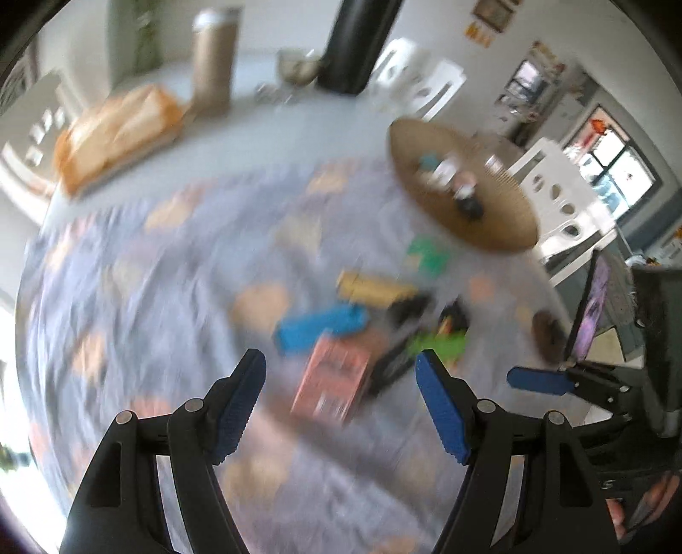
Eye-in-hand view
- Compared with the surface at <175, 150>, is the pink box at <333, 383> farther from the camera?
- no
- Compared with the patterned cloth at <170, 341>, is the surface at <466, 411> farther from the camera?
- no
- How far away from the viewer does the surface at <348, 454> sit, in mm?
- Its depth is about 177 mm.
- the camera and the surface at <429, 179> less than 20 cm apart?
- no
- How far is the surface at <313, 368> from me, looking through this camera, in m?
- Maybe 0.181 m.
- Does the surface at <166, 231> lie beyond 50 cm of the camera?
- no
